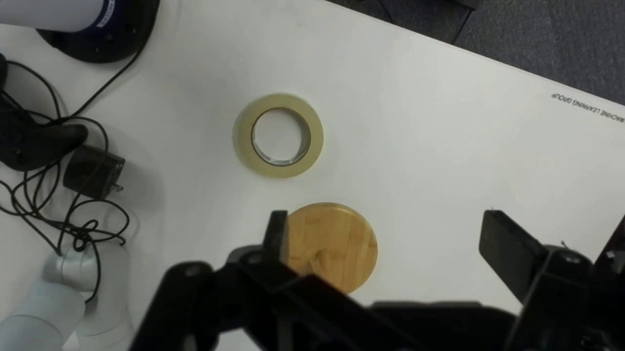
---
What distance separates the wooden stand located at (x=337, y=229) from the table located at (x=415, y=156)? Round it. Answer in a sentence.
It comes to 0.16 meters.
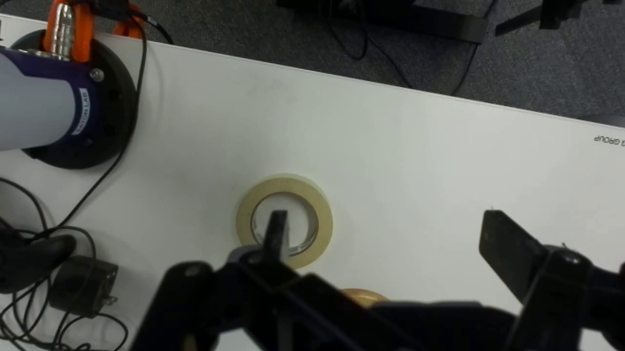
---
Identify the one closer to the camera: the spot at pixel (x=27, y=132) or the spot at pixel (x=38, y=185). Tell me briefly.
The spot at pixel (x=27, y=132), I think.
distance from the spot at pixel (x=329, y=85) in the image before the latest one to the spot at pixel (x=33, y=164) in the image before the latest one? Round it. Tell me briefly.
Close to 0.40 meters.
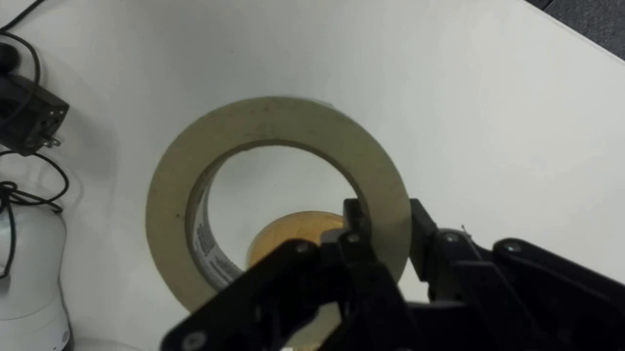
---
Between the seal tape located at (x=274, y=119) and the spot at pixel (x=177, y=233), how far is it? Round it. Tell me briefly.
Best guess: 0.07 meters.
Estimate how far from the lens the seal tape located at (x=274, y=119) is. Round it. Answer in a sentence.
The seal tape located at (x=274, y=119) sits about 0.14 meters away.
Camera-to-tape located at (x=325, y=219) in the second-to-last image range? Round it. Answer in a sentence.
It's 0.44 meters away.
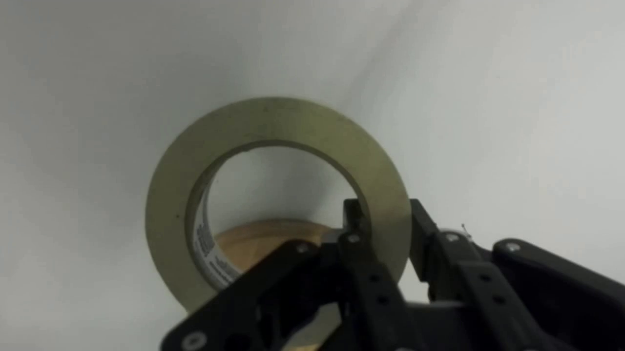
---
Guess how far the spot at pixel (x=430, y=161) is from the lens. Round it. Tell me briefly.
Roughly 0.22 meters from the viewpoint.
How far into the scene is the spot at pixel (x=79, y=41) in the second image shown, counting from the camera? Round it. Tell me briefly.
Estimated at 0.39 meters.
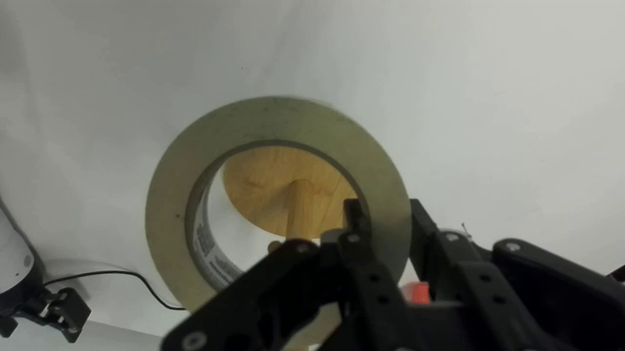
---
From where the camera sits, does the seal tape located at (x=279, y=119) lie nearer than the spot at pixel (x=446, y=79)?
yes
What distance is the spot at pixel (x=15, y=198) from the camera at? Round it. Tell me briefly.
Around 0.40 meters.
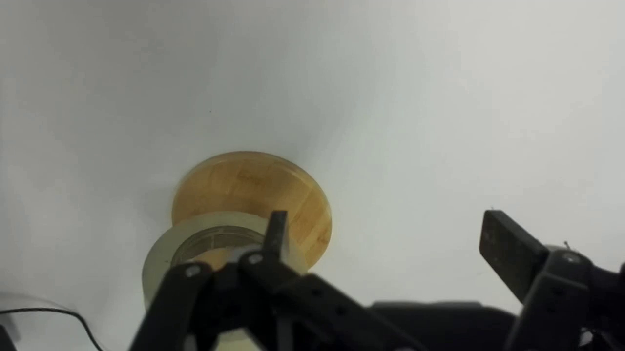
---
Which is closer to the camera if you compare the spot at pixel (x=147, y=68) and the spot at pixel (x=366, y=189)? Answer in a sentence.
The spot at pixel (x=147, y=68) is closest.
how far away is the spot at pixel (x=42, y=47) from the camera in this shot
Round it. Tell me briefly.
Depth: 0.29 meters.
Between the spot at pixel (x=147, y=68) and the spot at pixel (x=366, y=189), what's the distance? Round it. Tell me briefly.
~0.22 meters
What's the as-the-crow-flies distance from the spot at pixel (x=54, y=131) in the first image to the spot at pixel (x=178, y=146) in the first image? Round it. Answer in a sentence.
They're about 0.15 meters apart.
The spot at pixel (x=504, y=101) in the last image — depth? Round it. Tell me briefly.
Maybe 0.30 meters.
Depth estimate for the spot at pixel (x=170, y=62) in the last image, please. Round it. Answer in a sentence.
The camera is 0.29 meters from the spot at pixel (x=170, y=62) in the last image.
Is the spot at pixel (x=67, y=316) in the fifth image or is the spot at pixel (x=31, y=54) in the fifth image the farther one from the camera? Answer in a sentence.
The spot at pixel (x=67, y=316) in the fifth image lies farther out.
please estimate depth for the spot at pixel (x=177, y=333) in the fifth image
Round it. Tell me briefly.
Estimated at 0.08 meters.
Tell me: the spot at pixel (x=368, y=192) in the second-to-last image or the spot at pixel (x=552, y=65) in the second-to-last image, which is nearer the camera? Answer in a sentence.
The spot at pixel (x=368, y=192) in the second-to-last image is nearer.
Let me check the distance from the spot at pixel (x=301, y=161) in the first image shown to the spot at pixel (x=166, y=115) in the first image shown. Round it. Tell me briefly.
Around 0.20 meters.
